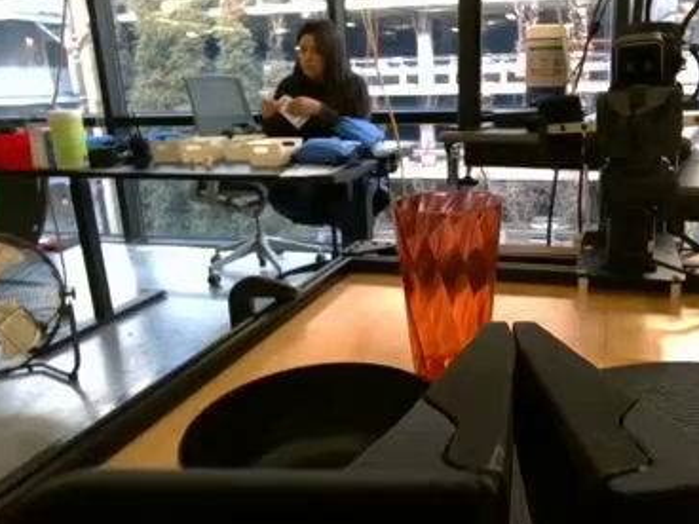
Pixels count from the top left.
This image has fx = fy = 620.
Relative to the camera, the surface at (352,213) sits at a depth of 2516 millimetres.
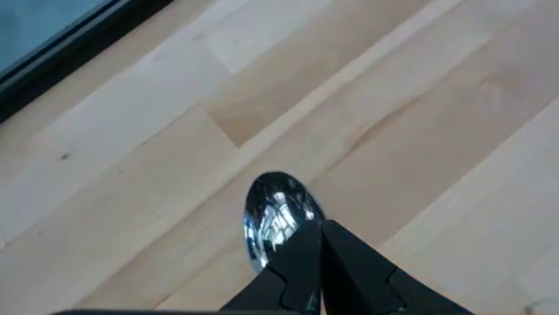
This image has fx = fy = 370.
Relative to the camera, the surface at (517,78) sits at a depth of 232 millimetres.
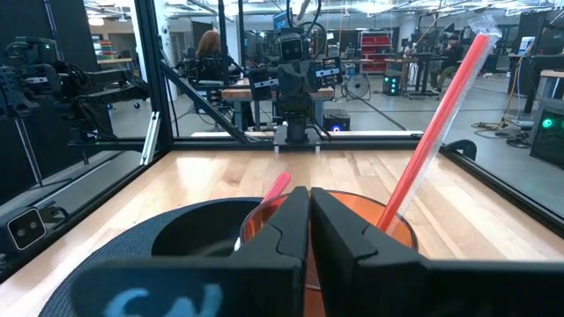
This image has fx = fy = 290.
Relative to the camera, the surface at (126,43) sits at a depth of 4257 millimetres.
